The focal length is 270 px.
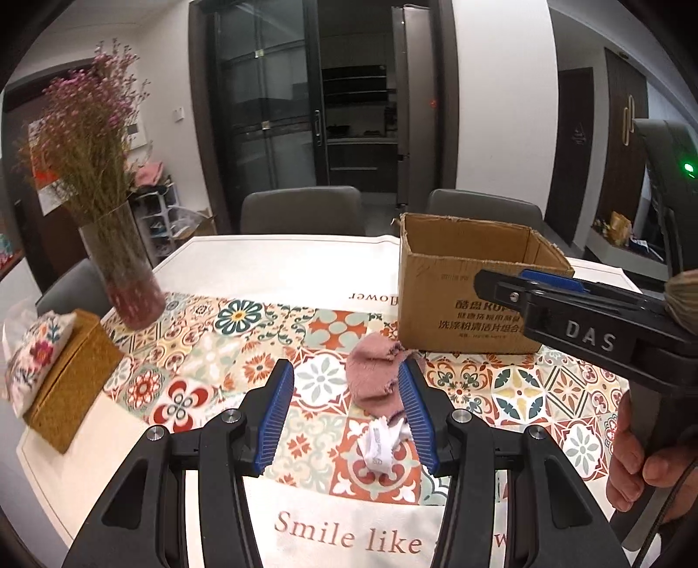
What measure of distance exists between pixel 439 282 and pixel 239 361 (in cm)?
30.0

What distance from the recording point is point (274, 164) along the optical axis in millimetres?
1504

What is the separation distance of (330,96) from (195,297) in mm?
3459

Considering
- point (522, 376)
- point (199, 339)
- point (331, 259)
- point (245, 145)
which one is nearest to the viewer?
point (522, 376)

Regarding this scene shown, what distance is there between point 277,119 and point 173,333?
143.9 cm

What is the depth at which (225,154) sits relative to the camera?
1.488 m

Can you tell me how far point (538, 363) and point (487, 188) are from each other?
123.7 centimetres

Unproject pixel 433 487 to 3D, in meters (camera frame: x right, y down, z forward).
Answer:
(0.091, 0.197, 0.216)

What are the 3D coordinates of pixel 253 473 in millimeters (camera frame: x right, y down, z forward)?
(-27, 51, 63)

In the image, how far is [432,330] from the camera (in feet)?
1.110

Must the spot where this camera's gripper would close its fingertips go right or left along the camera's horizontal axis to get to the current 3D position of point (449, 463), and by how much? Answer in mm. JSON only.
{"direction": "right", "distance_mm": 30}

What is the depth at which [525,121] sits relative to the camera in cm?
93.5

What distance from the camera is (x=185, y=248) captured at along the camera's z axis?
728mm

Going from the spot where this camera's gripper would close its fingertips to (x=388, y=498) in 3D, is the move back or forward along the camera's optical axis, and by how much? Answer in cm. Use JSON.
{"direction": "forward", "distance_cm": 8.3}

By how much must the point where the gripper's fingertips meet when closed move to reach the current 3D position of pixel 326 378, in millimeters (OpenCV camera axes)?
(-26, 73, 216)

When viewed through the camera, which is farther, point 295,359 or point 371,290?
point 371,290

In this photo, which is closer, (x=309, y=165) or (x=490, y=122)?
(x=490, y=122)

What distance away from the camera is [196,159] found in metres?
1.412

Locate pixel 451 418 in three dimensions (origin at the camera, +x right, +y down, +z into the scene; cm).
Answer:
(3.3, 3.8, 7.4)

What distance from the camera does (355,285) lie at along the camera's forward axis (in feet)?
1.683

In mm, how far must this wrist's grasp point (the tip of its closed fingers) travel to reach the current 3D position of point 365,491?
188

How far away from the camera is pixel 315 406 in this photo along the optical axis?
310 millimetres

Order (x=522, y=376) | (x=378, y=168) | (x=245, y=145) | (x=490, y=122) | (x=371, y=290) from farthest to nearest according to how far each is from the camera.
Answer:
(x=378, y=168) > (x=245, y=145) > (x=490, y=122) > (x=371, y=290) > (x=522, y=376)

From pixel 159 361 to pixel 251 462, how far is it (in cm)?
42.7

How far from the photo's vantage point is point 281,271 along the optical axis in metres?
0.571

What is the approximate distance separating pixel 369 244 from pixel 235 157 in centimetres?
141.1

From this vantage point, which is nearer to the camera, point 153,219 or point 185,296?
point 185,296
